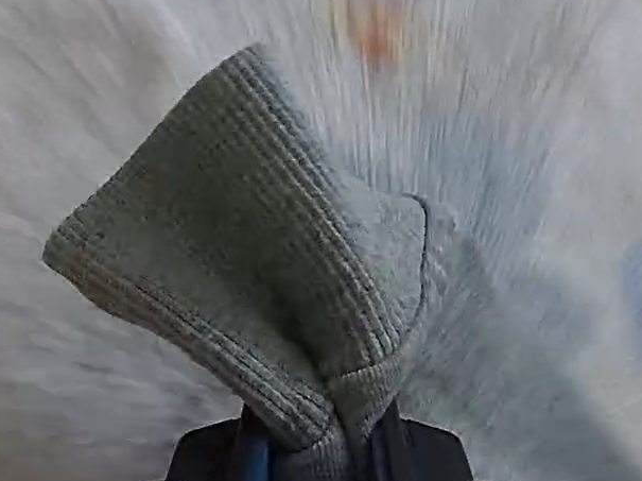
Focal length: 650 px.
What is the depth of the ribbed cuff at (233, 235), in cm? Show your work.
Actual span ≈ 5.6 cm
Edge pixels: (139, 145), (397, 393)
Span in the image = √((397 − 139)² + (393 − 145)²) = 358 px
Distance = focal length × actual span / span in the image = 650 × 5.6 / 358 = 10.2 cm
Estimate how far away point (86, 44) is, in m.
0.169
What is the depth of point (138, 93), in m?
0.170
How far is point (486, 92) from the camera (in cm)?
21.6
